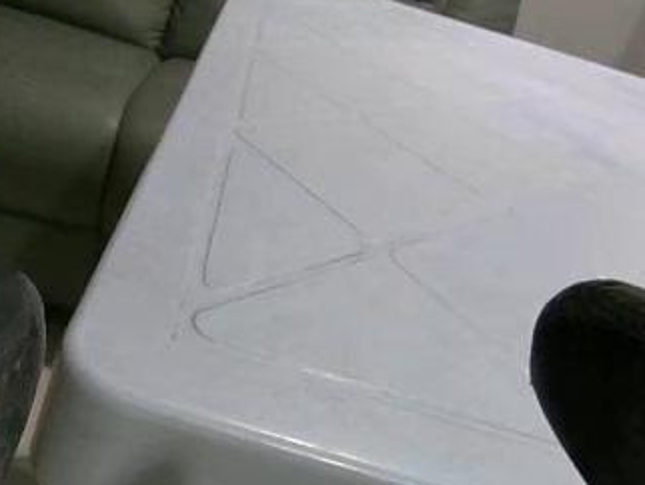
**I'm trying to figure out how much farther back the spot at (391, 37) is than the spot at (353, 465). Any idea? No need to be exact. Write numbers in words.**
fifty-three centimetres

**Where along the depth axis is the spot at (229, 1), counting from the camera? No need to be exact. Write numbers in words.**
sixty-five centimetres

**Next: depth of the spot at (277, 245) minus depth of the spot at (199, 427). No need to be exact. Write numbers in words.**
ten centimetres

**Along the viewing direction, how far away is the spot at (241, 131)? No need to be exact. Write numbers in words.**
forty centimetres

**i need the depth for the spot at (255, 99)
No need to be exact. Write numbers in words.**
forty-five centimetres

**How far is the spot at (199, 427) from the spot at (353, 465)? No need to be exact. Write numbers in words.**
four centimetres

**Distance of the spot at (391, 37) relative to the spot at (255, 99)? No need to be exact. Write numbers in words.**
thirty-two centimetres

